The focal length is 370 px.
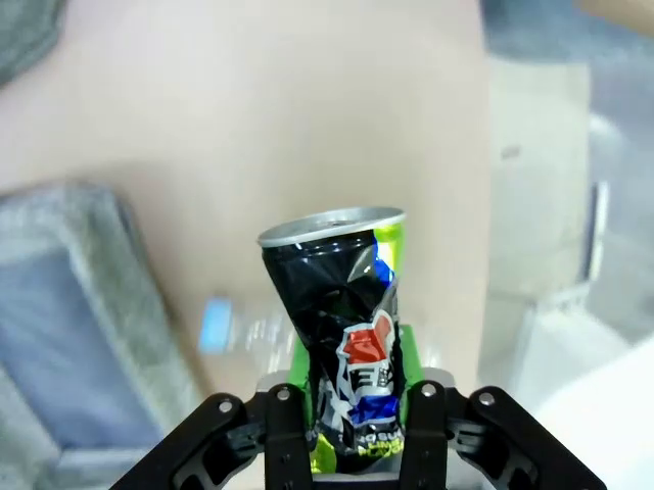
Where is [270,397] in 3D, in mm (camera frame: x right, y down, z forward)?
(-16, 43, 106)

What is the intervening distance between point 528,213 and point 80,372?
1.473 meters

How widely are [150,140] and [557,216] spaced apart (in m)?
1.557

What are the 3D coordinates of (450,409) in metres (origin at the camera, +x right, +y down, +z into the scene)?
(0.036, 0.045, 0.097)

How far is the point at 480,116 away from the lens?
0.753ft

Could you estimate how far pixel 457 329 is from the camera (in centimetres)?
30.0

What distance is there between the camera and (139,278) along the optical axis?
0.210 m

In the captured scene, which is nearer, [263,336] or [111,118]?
[111,118]

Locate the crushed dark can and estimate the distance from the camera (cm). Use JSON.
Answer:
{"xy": [342, 305], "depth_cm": 10.9}

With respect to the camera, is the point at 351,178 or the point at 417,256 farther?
the point at 417,256

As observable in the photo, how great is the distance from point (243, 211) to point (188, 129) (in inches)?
2.46

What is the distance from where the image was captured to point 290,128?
0.215 m

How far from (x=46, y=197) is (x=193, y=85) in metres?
0.108

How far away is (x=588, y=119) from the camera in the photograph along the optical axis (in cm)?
118.4

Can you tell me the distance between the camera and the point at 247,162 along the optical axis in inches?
8.65

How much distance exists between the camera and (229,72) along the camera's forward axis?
196 millimetres

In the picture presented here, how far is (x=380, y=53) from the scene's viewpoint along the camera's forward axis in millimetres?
205

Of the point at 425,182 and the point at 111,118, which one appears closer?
the point at 111,118
